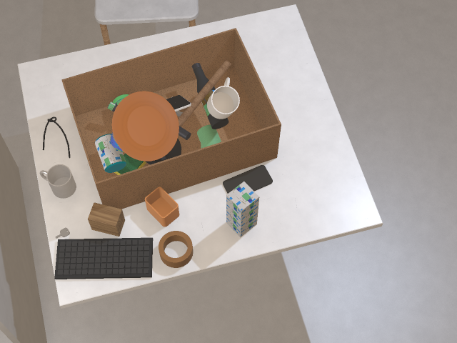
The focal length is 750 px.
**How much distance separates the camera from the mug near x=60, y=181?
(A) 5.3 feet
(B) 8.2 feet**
B

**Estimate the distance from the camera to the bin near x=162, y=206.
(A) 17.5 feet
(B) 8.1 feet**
B

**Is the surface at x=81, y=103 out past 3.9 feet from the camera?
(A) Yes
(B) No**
A

